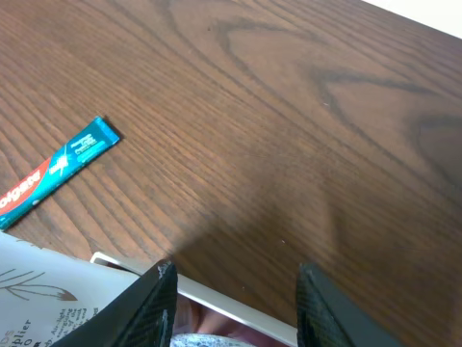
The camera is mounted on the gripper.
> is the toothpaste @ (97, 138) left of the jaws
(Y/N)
Y.
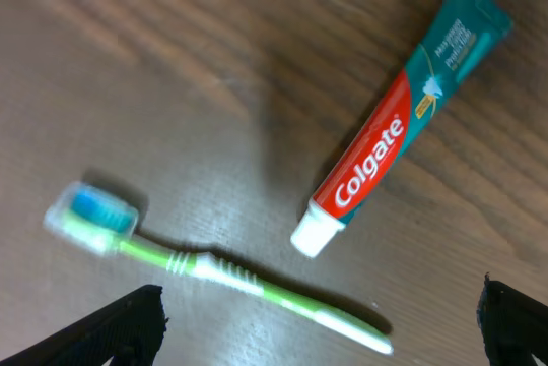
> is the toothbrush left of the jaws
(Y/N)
Y.
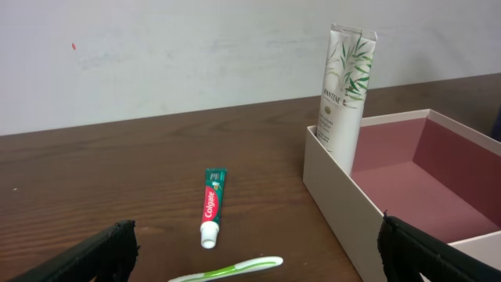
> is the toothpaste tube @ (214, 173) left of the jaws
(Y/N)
Y.
